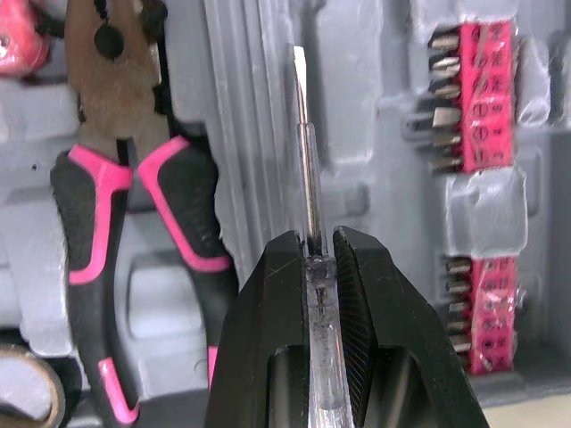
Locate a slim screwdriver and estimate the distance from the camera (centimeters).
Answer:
(307, 169), 10.5 centimeters

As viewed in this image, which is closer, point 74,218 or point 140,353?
point 74,218

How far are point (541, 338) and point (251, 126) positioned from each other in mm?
139

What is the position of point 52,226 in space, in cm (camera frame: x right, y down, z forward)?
(-7.5, 0.5, 11.3)

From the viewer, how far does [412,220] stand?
0.12 metres

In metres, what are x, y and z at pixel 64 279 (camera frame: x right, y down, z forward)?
(-0.072, 0.022, 0.114)

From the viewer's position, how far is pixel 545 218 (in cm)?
13.0

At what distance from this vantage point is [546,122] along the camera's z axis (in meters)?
0.12

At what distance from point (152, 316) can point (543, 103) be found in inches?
6.00

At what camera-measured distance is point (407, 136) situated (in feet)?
0.39

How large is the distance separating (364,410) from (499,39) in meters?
0.12

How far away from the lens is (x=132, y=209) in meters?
0.12

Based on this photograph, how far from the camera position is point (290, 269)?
0.07 m

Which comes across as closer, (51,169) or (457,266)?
(51,169)

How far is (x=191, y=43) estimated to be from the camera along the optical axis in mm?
105

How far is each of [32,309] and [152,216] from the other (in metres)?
0.05

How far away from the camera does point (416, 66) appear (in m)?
0.12
